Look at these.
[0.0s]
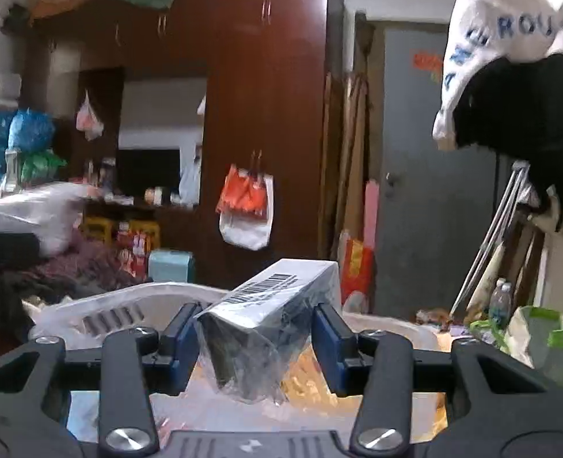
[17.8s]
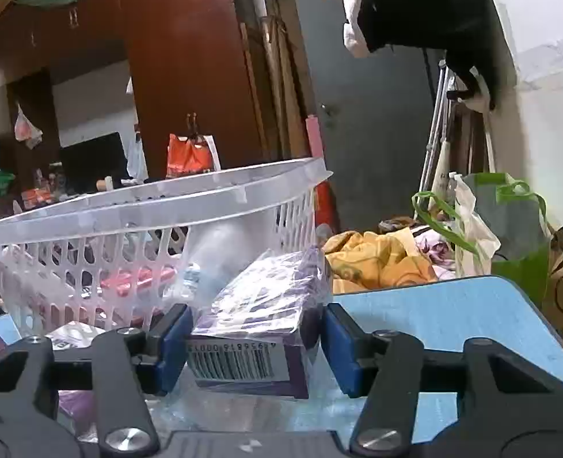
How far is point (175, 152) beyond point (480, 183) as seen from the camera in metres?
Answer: By about 1.68 m.
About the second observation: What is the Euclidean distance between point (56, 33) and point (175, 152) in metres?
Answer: The distance is about 1.35 m.
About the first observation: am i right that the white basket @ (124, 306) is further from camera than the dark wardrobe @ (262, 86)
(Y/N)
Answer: N
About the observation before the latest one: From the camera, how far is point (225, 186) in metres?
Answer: Roughly 2.60 m.
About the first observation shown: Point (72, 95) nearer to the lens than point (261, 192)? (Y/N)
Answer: N
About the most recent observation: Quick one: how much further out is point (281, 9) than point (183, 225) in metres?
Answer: I'd say 2.52 m.
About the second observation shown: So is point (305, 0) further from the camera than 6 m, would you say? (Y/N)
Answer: N
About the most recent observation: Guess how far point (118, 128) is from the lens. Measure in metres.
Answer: Its depth is about 3.12 m.
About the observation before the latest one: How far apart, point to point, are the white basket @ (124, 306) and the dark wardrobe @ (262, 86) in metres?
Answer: My estimate is 2.35 m.
